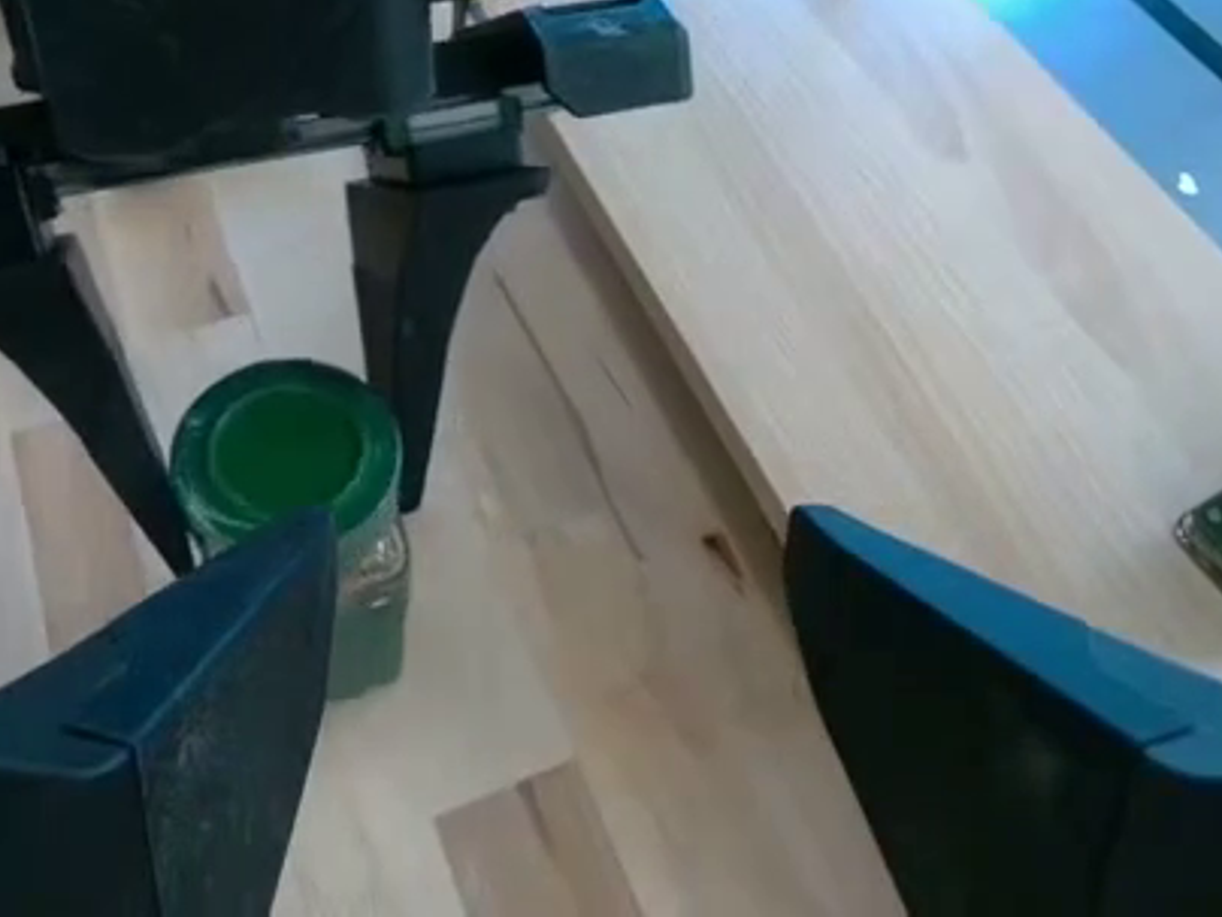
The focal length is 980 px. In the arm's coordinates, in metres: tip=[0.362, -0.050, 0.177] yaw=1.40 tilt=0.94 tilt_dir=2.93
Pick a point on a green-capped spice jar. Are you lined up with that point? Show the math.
Green-capped spice jar: at (285, 437)
Going straight down, the gripper lands at: (474, 821)
Offset right in the image: about -0.044 m
Offset up in the image: about 0.051 m
Image right, in the arm's axes = (cos(yaw), sin(yaw)) = (cos(1.40), sin(1.40)) = (0.170, 0.985)
Image up, in the arm's axes = (-sin(yaw), cos(yaw)) = (-0.985, 0.170)
Move = offset right * image right + offset up * image up = -0.044 * (0.170, 0.985) + 0.051 * (-0.985, 0.170) = (-0.058, -0.035) m
Target = tip + move = (0.362, -0.050) + (-0.058, -0.035) = (0.304, -0.085) m
Distance to move = sqrt((-0.058)^2 + (-0.035)^2) = 0.068 m
Lined up (within 0.02 m)? 0.068 >= 0.02, so no
